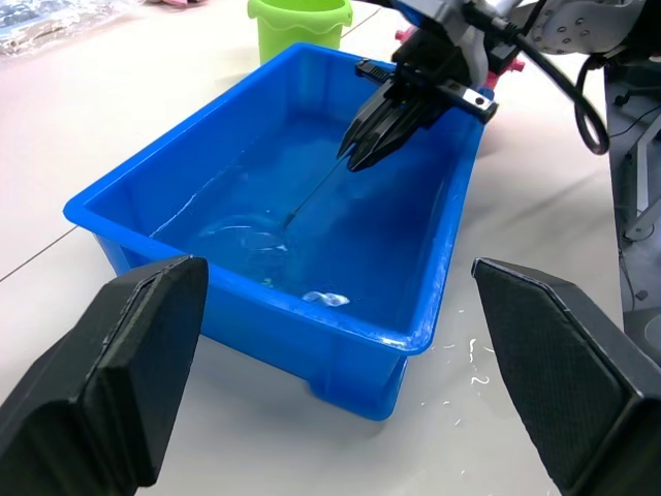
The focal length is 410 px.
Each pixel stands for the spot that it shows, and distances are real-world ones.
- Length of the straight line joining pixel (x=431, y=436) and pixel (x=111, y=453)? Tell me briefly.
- That's roughly 0.198 m.
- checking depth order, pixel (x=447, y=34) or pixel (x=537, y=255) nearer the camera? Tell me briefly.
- Pixel (x=447, y=34), by the look of it.
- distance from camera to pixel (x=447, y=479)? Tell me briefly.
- It's about 0.206 m away.
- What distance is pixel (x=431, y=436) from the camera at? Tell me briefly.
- Estimated at 0.221 m.
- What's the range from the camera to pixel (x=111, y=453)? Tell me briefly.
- 0.060 m from the camera.
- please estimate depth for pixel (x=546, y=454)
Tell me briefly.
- Maybe 0.072 m.
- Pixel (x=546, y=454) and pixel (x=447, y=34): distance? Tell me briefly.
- Roughly 0.243 m.
